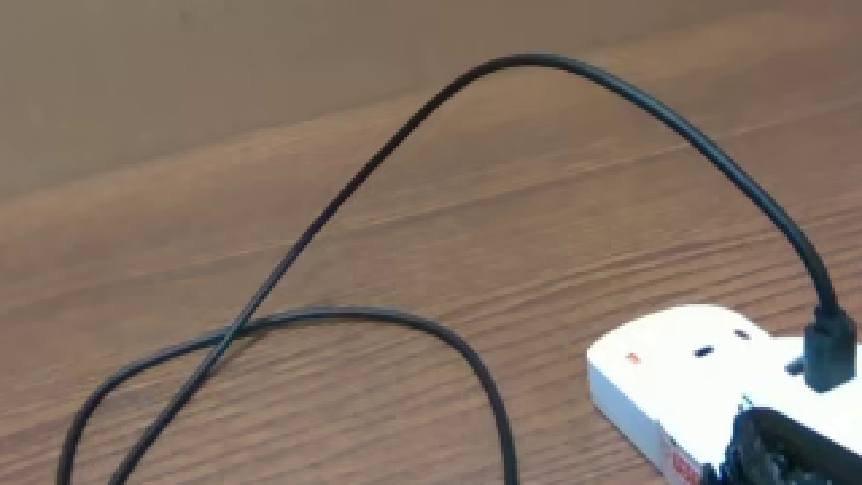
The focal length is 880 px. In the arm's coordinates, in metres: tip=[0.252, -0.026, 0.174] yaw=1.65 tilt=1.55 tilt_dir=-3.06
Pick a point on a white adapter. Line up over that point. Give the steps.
White adapter: pixel (690, 362)
Where the gripper would land: below the image
Gap right in the image ≈ 0.106 m
Gap up in the image ≈ 0.174 m
Image right, in the arm's axes = (cos(yaw), sin(yaw)) = (cos(1.65), sin(1.65)) = (-0.079, 0.997)
Image up, in the arm's axes = (-sin(yaw), cos(yaw)) = (-0.997, -0.079)
Move = gap right × image right + gap up × image up = 0.106 × (-0.079, 0.997) + 0.174 × (-0.997, -0.079) = (-0.182, 0.092) m
Goal = tip + move = (0.252, -0.026) + (-0.182, 0.092) = (0.070, 0.066) m
Distance to move = √((-0.182)² + 0.092²) = 0.204 m
Lined up to begin with (within 0.02 m)? 0.204 ≥ 0.02, so no
